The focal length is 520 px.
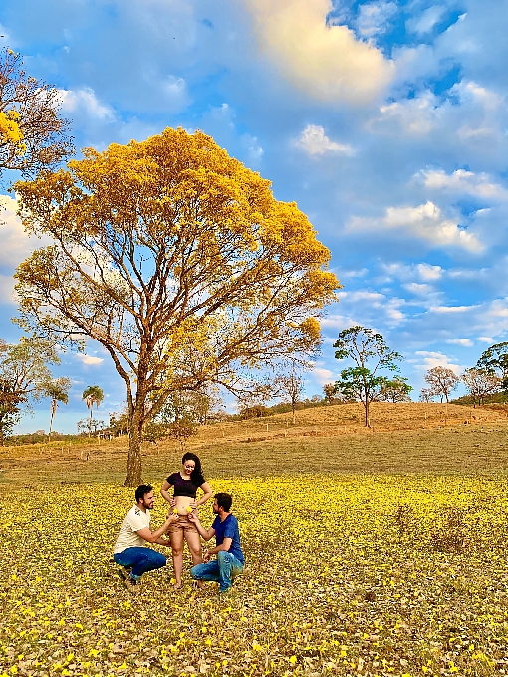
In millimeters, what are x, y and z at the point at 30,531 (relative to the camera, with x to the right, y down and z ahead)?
(-6301, 5431, 14586)

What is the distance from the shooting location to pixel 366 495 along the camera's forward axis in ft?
67.2

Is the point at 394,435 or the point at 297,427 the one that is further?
the point at 297,427

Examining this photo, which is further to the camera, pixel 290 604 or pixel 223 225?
pixel 223 225

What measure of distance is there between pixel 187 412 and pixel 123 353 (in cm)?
982

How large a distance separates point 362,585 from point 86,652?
16.1 ft

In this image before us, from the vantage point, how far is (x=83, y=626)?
24.5ft

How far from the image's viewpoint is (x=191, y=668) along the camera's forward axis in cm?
619

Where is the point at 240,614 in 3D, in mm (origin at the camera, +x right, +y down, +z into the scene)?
(-203, 4180, 7828)

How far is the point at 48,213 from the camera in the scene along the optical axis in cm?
2450

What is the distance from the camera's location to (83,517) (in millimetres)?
16688

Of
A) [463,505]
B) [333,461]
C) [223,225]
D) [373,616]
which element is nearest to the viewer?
[373,616]

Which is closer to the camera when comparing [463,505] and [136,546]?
[136,546]

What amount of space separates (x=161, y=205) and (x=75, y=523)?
1352cm

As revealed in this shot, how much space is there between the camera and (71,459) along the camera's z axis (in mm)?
48781

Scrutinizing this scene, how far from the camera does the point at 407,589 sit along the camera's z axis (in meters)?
9.05

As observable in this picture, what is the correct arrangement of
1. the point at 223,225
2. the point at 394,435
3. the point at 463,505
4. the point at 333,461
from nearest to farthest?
the point at 463,505 → the point at 223,225 → the point at 333,461 → the point at 394,435

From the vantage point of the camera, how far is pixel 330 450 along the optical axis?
43.3m

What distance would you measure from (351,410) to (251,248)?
59.2m

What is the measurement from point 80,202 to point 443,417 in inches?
2162

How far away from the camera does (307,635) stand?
7086mm

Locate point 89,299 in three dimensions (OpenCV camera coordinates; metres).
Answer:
(-8.17, -1.95, 25.66)

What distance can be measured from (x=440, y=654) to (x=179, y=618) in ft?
12.0
